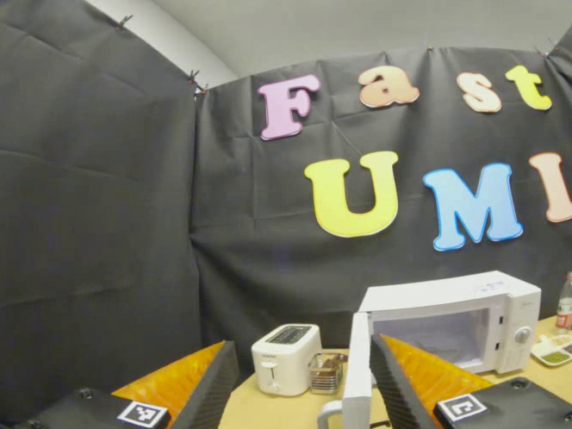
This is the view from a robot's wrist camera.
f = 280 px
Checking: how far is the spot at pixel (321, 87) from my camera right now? about 116.1cm
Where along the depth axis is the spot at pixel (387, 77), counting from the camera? about 105.8cm
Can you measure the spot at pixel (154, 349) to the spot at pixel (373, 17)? about 299.3cm
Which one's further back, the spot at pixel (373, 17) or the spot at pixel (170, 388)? the spot at pixel (373, 17)
